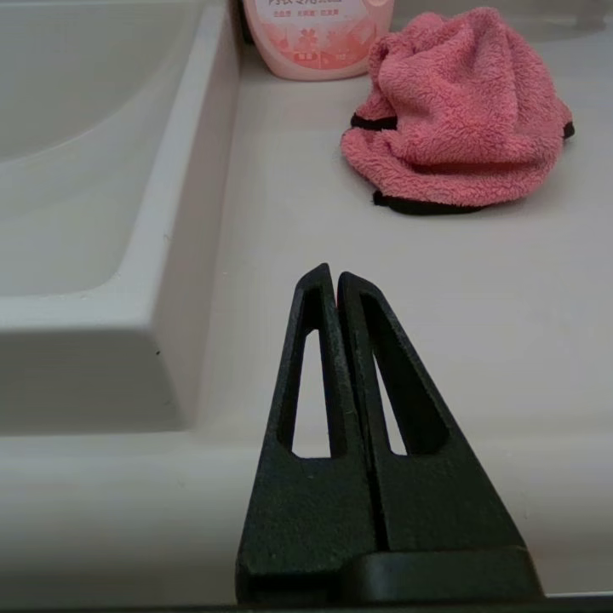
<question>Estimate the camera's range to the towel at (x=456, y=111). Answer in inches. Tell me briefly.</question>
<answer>In camera coordinates, the towel at (x=456, y=111) has a depth of 11.1 inches.</answer>
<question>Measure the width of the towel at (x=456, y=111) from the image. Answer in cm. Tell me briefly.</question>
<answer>The real width of the towel at (x=456, y=111) is roughly 12.2 centimeters.</answer>
